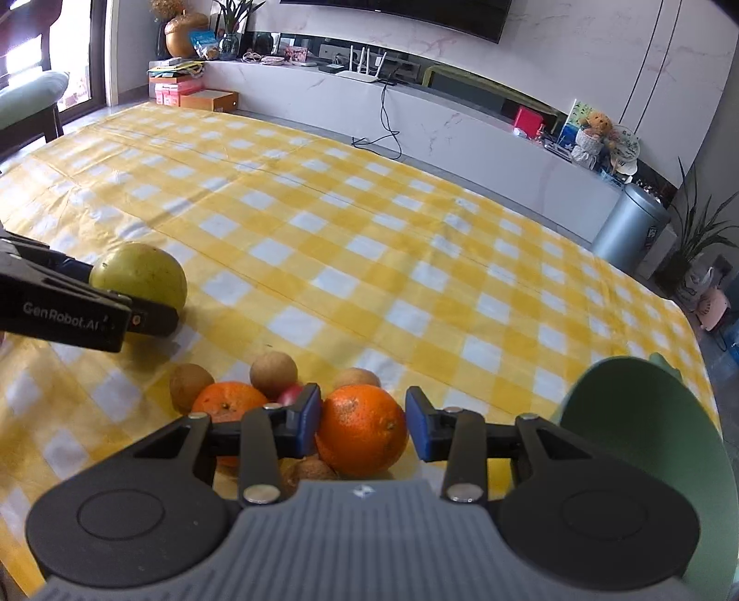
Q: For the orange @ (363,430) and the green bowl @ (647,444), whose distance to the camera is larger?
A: green bowl
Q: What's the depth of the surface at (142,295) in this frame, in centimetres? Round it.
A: 17
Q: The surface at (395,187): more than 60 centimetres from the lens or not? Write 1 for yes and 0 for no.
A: 0
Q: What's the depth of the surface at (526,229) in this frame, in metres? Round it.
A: 0.40
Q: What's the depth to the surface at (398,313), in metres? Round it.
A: 0.26
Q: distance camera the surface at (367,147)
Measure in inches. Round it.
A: 59
